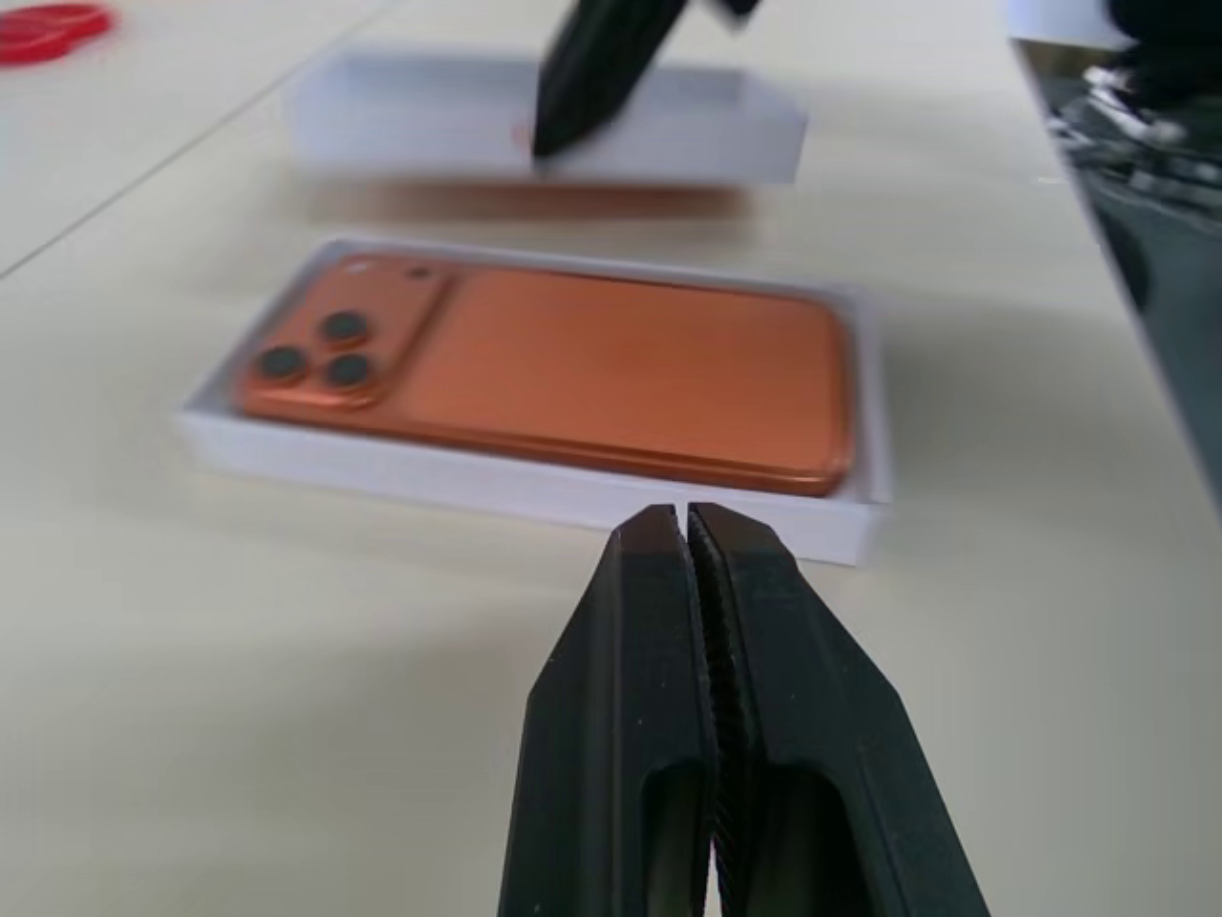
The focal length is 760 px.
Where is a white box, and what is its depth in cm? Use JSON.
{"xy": [833, 526], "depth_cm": 17.6}
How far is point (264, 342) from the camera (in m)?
0.205
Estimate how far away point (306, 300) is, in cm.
21.8
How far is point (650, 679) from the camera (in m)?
0.063
